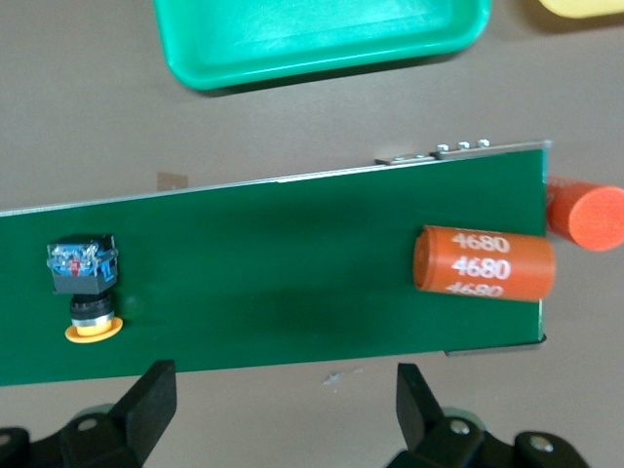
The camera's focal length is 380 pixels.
How long is the orange cylinder at [464, 262] please?
A: 18.0 centimetres
B: 9.6 centimetres
B: 9.6 centimetres
Which one is more in the foreground, the green tray at [219, 43] or the orange cylinder at [464, 262]?
A: the green tray
B: the orange cylinder
B: the orange cylinder
how wide the orange cylinder at [464, 262] is?
A: 8.8 centimetres
B: 16.7 centimetres
C: 4.7 centimetres
C: 4.7 centimetres
